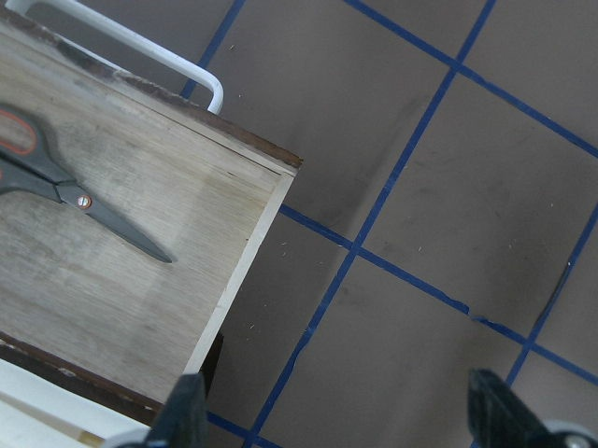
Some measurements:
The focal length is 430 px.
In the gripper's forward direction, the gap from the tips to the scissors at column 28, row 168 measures 6.9 inches.
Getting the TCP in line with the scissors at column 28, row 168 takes 8.7 inches left and 3.3 inches up.
